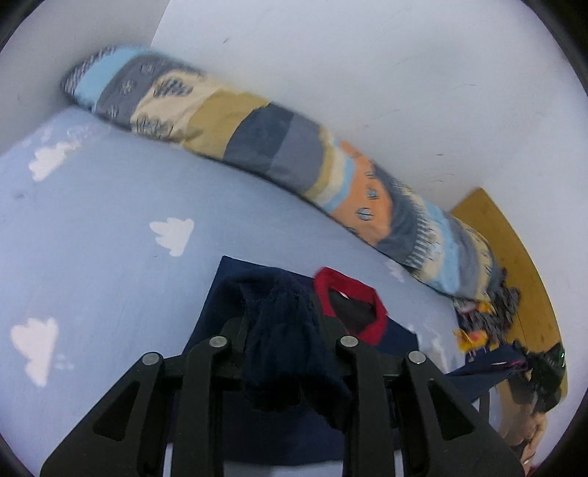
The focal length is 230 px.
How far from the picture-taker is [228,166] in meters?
0.526

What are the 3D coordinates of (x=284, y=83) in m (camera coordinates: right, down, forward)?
(0.011, -0.614, 0.725)

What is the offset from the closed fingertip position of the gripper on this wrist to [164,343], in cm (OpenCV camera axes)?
(-14.9, 9.6, 10.6)

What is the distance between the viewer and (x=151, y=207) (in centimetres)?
35.4

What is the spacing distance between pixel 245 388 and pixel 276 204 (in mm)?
480

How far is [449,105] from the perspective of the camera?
67.3 centimetres

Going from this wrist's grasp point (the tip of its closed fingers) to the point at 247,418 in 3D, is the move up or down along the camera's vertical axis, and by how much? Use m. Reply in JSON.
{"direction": "down", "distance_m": 0.170}

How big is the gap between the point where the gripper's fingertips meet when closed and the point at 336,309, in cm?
27.5

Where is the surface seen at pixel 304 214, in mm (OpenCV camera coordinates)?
(55, -66, 557)

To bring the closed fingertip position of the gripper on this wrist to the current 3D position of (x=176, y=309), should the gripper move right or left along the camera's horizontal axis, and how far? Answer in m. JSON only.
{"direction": "left", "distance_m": 0.144}

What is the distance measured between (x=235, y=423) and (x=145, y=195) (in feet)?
1.292

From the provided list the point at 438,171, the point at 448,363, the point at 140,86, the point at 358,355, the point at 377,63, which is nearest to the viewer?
the point at 358,355

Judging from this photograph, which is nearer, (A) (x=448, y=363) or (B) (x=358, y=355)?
(B) (x=358, y=355)

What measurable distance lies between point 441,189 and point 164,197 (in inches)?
51.66

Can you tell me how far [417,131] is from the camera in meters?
0.812

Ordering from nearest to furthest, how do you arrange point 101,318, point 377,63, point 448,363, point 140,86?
point 101,318
point 140,86
point 448,363
point 377,63

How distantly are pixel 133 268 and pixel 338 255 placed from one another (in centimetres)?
42.7

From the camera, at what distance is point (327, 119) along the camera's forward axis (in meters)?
0.834

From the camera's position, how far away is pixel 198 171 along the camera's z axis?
47.0 centimetres

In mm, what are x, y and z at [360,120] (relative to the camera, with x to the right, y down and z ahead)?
(332, -512, 820)

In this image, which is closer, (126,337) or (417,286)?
(126,337)

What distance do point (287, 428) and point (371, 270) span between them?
1.445 ft

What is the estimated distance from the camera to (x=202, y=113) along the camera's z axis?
1.369 feet

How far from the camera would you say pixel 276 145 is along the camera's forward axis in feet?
1.534

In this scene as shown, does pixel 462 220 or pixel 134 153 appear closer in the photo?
pixel 134 153

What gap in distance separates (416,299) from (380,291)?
17.7cm

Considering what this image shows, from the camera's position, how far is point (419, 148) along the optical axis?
0.874m
